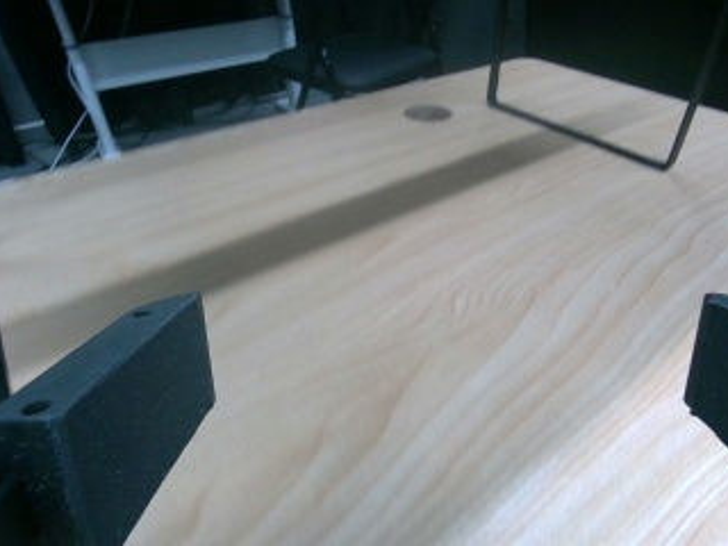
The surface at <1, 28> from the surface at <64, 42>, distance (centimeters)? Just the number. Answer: 33
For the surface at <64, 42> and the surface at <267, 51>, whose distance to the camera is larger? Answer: surface at <267, 51>
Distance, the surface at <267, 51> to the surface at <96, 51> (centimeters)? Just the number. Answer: 59
